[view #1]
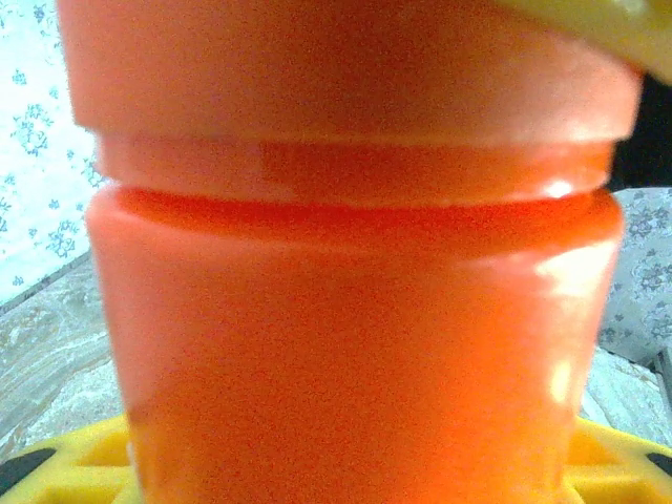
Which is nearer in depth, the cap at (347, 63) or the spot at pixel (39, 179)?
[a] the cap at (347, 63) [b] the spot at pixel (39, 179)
a
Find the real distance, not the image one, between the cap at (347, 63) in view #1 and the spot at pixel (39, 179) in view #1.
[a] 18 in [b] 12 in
a
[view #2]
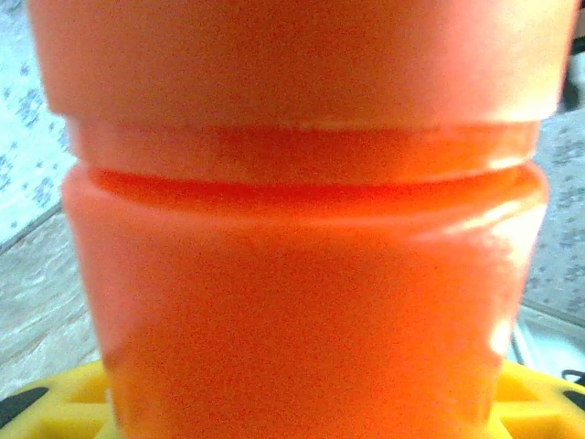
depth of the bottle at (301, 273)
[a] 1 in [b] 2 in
b
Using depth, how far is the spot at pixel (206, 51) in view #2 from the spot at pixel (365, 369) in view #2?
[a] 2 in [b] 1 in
a
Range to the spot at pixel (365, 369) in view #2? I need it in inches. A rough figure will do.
2 in
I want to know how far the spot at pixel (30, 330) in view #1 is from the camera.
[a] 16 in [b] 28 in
a
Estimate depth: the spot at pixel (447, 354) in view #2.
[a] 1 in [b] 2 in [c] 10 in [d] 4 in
b
